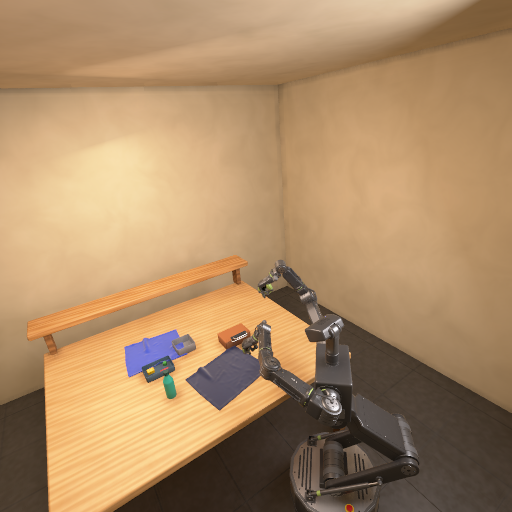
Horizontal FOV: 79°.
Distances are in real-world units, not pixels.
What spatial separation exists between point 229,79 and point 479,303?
2752mm

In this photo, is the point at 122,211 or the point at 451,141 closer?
the point at 451,141

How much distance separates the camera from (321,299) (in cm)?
388.6

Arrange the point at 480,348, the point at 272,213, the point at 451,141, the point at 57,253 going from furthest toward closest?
the point at 272,213 > the point at 57,253 > the point at 480,348 > the point at 451,141

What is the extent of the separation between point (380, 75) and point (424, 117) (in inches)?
20.43

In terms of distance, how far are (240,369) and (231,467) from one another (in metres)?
0.783

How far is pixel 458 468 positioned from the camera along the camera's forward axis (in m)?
2.022

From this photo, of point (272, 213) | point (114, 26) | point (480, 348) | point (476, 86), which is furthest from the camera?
point (272, 213)

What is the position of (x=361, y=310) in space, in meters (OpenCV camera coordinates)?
(1.143, 0.590, 3.361)

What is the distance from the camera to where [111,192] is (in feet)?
9.315

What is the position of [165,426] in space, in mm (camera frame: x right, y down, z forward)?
(-471, 887, 1614)

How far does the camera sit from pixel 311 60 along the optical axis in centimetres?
221.5

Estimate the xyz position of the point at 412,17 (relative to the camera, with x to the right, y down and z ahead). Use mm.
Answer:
(707, -1077, 1402)

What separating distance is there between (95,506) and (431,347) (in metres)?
2.687

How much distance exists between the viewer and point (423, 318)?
2754 mm

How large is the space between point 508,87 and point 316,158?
168.1 cm

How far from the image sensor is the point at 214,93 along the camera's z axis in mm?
3102

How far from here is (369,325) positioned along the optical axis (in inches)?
130.90

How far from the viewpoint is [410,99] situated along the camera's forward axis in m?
2.324

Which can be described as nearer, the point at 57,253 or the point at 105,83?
the point at 105,83

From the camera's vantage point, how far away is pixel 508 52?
179.8 centimetres

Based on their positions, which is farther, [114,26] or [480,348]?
[480,348]

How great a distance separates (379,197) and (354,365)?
5.167 feet
